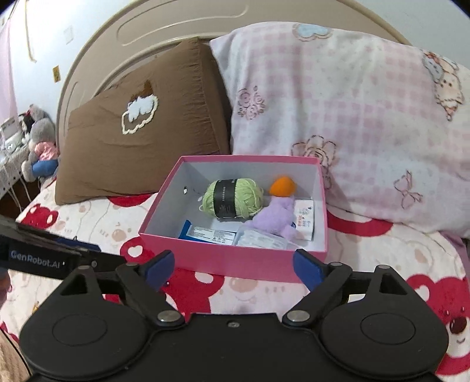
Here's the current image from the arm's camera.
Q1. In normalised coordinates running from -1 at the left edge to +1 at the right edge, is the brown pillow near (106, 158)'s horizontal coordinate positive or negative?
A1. Negative.

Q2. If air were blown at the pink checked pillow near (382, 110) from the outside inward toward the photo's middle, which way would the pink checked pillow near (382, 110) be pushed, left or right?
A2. Left.

